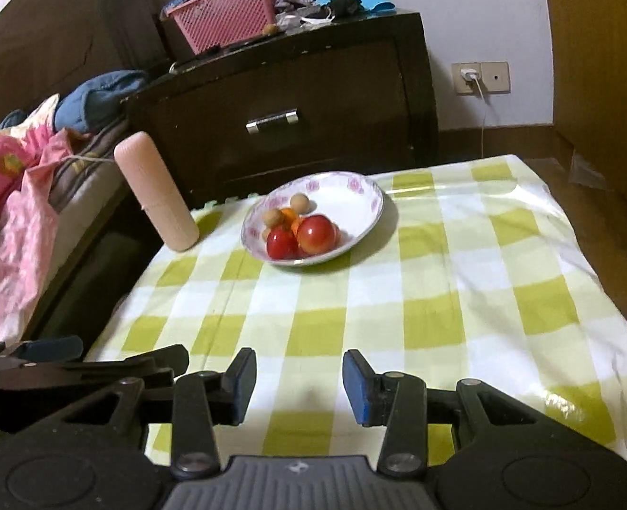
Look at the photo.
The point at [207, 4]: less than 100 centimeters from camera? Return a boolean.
True

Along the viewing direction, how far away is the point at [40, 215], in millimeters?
The point at [40, 215] lies at roughly 369 millimeters from the camera.

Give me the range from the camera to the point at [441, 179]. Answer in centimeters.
From the lens, the point at [441, 179] is about 44.8 centimeters away.

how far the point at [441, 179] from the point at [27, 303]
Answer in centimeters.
The distance of the point at [441, 179] from the point at [27, 303] is about 54.8 centimeters.

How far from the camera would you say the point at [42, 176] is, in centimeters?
The depth of the point at [42, 176] is 43.9 centimeters.

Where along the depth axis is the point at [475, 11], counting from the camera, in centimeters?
From where the picture was taken, the point at [475, 11] is about 69.1 centimeters away.

